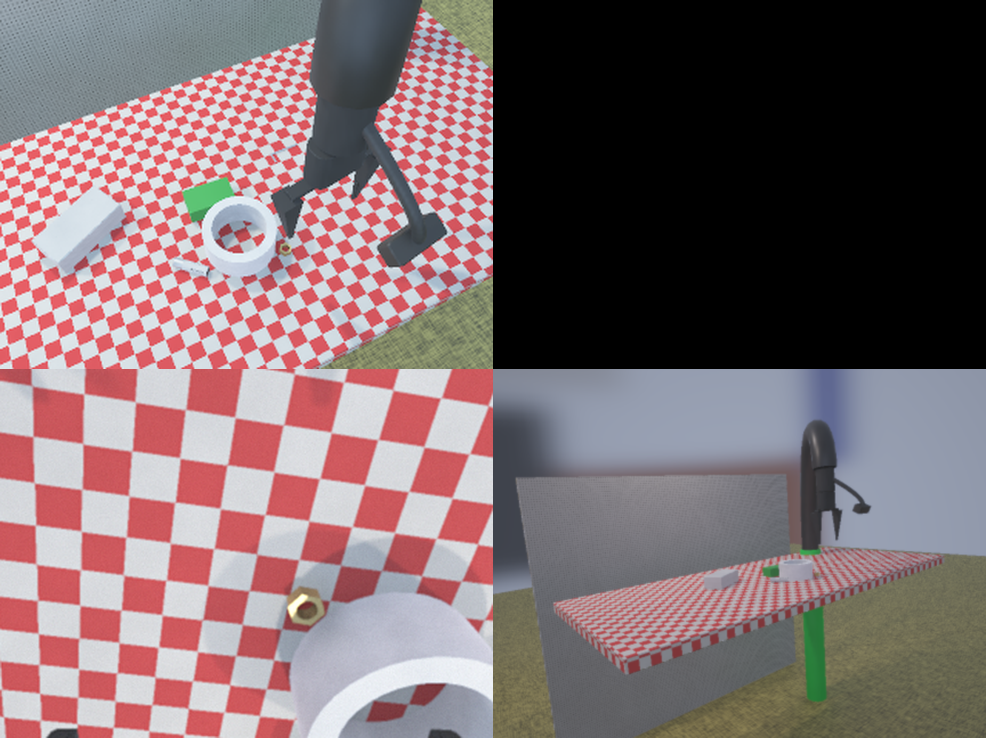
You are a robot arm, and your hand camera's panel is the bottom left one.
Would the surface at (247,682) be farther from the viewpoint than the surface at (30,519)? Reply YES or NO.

YES

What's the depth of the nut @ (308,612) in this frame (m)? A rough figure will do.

0.23 m

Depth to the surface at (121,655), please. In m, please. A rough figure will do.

0.24 m

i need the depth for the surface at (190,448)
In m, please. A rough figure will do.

0.19 m

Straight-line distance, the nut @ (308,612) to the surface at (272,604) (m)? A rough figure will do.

0.02 m

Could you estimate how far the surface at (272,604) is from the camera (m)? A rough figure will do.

0.23 m

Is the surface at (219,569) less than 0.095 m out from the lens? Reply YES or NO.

NO

